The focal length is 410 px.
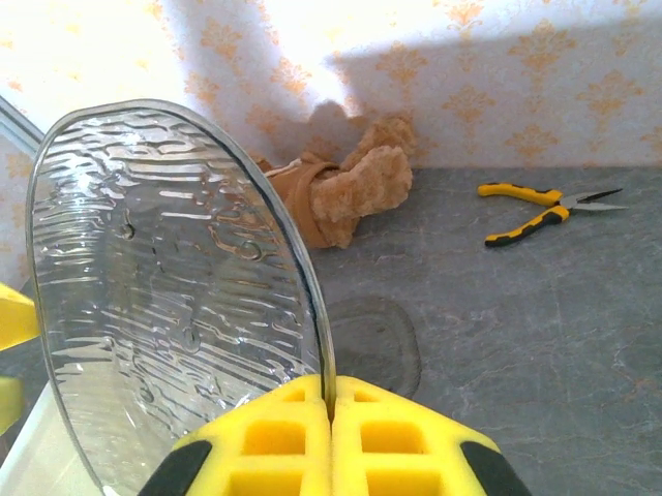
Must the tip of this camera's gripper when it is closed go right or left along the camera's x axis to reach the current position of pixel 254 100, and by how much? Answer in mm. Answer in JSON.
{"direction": "left", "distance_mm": 112}

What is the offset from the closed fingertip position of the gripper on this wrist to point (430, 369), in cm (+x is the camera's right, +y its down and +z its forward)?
(9.9, 9.4, 32.4)

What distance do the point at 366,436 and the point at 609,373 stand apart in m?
0.395

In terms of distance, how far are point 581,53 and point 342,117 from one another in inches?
10.92

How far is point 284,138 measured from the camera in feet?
1.993

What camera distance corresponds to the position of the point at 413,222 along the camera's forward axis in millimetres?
527

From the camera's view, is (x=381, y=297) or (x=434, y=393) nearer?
(x=434, y=393)

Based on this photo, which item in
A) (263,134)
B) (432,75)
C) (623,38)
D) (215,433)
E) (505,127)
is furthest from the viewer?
(263,134)

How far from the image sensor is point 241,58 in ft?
1.671

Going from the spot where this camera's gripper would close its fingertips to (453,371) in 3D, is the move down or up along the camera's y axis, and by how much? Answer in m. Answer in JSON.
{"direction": "down", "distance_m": 0.094}

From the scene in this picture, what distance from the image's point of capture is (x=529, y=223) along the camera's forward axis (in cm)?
45.9

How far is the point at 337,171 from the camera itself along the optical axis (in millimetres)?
538

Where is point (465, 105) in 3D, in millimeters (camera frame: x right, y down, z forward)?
(156, -166, 480)

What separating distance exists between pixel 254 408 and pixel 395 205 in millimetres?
393

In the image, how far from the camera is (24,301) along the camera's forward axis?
0.622ft

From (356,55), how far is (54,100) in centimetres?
54.5

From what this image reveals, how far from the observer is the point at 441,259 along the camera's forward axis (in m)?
0.484

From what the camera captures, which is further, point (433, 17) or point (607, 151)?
point (607, 151)

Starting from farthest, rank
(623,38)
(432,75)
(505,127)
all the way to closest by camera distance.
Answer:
1. (505,127)
2. (432,75)
3. (623,38)

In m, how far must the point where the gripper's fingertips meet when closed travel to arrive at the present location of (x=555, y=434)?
0.352

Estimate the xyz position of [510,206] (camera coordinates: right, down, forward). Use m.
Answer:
(0.216, -0.047, 0.496)

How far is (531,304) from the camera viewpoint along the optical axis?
423 mm

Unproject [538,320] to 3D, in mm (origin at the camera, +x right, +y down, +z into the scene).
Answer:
(208, 78, 412)

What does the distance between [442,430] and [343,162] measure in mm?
471

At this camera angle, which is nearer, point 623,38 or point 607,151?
point 623,38

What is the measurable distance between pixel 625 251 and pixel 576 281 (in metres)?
0.062

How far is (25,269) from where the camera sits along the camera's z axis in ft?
2.539
